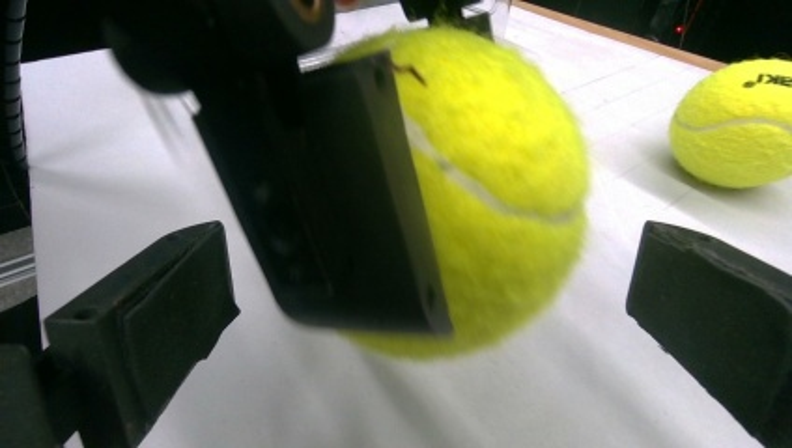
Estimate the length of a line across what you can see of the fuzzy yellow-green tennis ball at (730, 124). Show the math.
Physical size ≈ 6.2 cm
Opposite edges: (730, 66), (730, 187)
Size in pixels = 187 - 66 = 121 px
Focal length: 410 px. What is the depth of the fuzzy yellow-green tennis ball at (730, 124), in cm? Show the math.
Depth = focal length × physical size / size in pixels = 410 × 6.2 / 121 = 21.0 cm
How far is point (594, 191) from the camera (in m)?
0.22
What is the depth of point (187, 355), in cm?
7.3
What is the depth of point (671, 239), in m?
0.08
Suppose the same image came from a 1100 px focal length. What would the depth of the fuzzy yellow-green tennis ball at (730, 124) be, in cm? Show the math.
Depth = focal length × physical size / size in pixels = 1100 × 6.2 / 121 = 56.4 cm
